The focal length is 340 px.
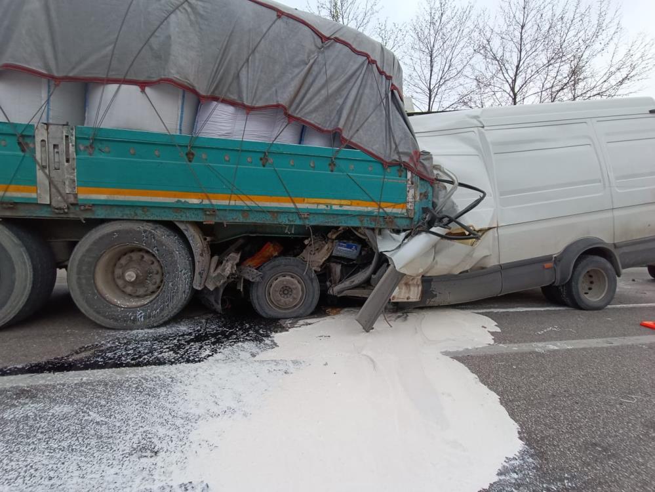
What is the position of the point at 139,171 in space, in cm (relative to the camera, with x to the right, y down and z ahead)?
(-182, -72, 333)

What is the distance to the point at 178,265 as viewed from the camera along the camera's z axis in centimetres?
362

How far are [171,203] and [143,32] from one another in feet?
5.17

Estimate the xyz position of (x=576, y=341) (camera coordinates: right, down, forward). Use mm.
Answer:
(2675, 1024, 3688)

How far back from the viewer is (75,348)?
3.18 m

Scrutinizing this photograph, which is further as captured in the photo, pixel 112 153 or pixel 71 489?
pixel 112 153

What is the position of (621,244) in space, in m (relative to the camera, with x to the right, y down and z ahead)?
(4.06, -0.02, 4.75)

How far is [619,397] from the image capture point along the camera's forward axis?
105 inches

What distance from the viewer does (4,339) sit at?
10.9 feet

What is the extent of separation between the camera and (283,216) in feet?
12.1

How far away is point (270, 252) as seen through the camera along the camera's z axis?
4148mm

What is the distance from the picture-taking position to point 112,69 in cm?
319

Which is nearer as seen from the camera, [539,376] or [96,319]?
[539,376]

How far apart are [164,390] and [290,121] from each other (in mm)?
2741

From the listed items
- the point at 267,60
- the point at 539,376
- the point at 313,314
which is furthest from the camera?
the point at 313,314

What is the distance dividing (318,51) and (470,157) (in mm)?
2221

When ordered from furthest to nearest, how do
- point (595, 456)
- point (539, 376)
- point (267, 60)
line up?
1. point (267, 60)
2. point (539, 376)
3. point (595, 456)

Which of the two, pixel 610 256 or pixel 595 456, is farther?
pixel 610 256

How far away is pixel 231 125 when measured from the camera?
3.51 m

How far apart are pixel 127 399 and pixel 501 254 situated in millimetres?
4086

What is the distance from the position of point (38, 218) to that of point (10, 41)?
5.14 ft

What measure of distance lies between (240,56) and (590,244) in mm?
4830

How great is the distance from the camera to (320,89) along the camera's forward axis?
12.0 ft
